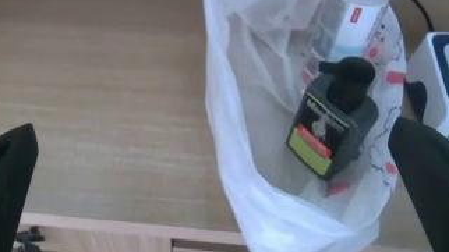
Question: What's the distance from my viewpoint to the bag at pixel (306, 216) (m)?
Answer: Close to 0.353 m.

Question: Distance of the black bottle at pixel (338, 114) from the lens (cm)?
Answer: It's 39.9 cm away.

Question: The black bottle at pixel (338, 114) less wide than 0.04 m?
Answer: no

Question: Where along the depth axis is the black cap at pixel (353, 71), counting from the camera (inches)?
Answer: I'd say 14.7 in.

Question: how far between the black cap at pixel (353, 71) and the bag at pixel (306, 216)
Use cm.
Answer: About 12.5 cm apart.

